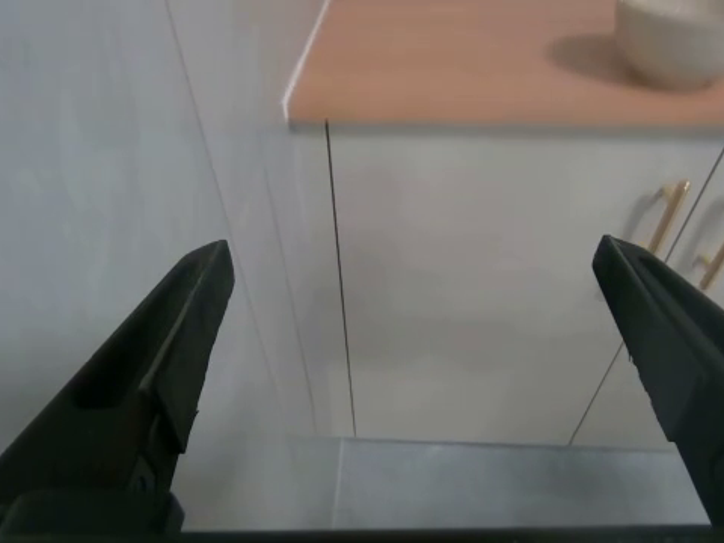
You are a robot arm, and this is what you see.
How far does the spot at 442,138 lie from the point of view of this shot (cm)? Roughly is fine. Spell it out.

forty-five centimetres

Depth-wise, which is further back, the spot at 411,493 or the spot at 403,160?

the spot at 411,493

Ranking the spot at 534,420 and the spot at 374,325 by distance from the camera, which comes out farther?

the spot at 534,420

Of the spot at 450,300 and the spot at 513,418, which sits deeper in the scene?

the spot at 513,418

